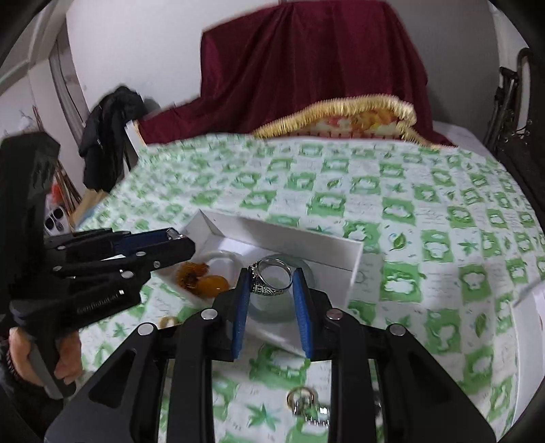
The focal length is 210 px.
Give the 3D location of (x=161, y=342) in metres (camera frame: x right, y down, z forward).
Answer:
(-0.041, 0.045, 0.062)

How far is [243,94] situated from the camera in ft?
1.200

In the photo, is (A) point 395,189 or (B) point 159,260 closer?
(B) point 159,260

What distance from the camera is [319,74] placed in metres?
0.299

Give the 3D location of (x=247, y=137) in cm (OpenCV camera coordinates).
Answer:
(-5.2, -19.2, 44.1)

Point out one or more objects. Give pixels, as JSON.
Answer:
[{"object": "white lid", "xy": [528, 341]}, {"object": "chain bracelet", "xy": [303, 402]}, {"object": "engraved silver ring", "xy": [271, 283]}]

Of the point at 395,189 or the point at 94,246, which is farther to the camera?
the point at 395,189

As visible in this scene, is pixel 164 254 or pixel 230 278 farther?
pixel 230 278

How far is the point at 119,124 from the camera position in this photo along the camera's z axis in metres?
0.726

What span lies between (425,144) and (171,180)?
53.7 cm

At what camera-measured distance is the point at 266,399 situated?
12.0 centimetres

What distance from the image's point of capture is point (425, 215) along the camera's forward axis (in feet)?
0.675

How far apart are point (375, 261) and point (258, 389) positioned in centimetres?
15.9

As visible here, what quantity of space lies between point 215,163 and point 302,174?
0.195 m

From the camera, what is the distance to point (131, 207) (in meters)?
0.371

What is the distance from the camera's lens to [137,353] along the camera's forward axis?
0.048m

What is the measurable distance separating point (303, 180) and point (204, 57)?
0.359 metres

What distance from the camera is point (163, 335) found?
6.6cm
